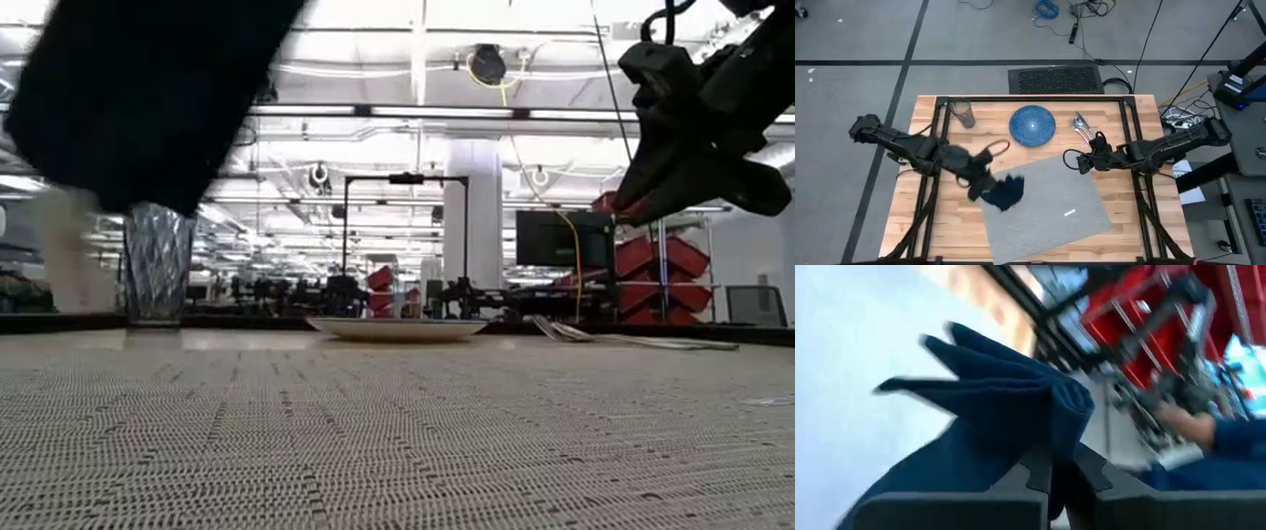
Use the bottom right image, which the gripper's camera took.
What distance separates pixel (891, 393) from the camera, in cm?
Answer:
around 35.2 centimetres
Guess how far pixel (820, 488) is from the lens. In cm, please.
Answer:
around 26.3 centimetres
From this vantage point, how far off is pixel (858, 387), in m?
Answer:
around 0.322 metres
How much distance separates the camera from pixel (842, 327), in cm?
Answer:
around 33.1 centimetres
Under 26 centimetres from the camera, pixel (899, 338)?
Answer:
no
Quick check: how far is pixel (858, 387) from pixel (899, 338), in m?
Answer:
around 0.108 metres
